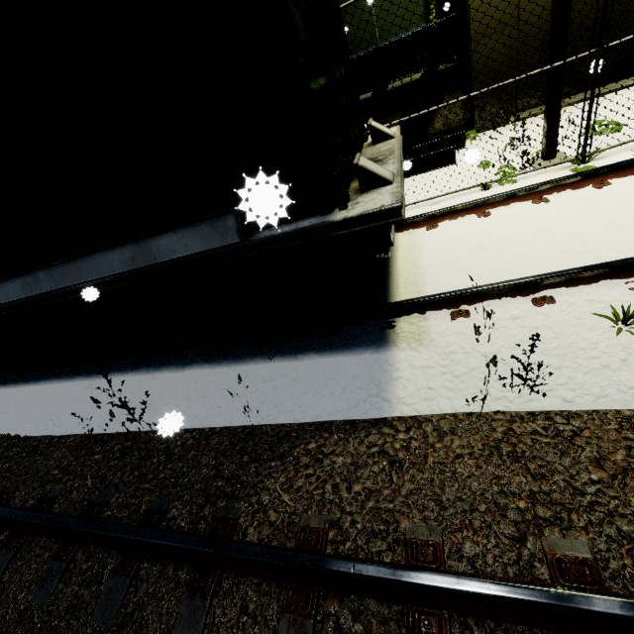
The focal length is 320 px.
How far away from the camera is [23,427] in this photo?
452 cm

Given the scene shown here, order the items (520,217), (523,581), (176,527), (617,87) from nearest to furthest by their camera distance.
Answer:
(523,581) → (176,527) → (520,217) → (617,87)

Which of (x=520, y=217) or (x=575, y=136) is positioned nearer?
(x=520, y=217)

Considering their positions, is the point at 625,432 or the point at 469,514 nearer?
the point at 469,514

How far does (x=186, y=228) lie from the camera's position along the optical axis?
9.57ft

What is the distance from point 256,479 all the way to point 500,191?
17.4 feet

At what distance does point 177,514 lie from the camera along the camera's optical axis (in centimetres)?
258

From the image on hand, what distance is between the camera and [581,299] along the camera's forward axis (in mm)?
2826

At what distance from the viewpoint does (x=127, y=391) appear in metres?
4.19

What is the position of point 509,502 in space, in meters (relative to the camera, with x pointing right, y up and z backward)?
(1.18, -1.13, -1.93)

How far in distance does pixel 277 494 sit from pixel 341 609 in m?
0.83

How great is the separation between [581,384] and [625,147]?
5212 mm

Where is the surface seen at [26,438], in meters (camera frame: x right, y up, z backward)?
(-3.94, -1.64, -4.30)

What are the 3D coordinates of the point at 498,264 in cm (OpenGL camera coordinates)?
(208, 61, -362)

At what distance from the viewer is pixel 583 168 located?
4.32 meters

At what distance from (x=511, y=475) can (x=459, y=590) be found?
0.84 metres

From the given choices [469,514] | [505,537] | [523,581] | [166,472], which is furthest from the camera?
[166,472]

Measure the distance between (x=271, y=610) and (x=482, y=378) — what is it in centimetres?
220

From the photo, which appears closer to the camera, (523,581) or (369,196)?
(523,581)

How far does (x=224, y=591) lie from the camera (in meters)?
2.06

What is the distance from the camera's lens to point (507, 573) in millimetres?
1686

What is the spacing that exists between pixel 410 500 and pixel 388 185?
237 centimetres

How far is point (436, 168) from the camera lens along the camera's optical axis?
7223mm
